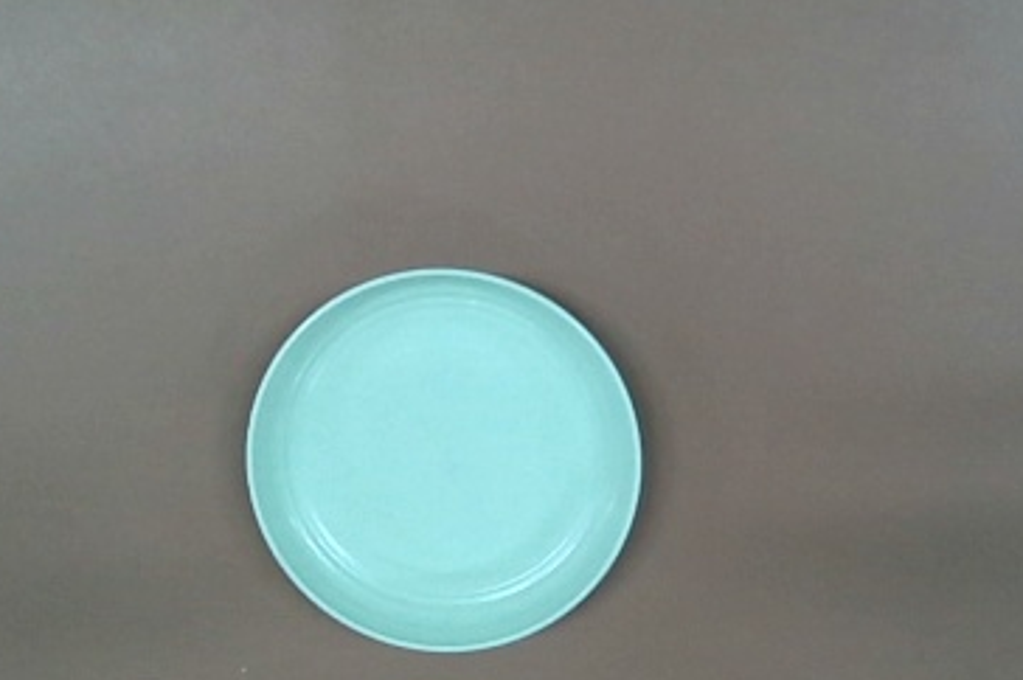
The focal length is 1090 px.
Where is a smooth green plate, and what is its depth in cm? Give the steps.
Position in the image: (445, 442)
Edges: (248, 460), (639, 460)
Size in pixels = 639 - 248 = 391 px
True size: about 19.7 cm
Depth = focal length * true size / size in pixels = 1090 * 19.7 / 391 = 54.9 cm
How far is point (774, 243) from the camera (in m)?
0.548
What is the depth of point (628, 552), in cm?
57.4
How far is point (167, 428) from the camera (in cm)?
57.3
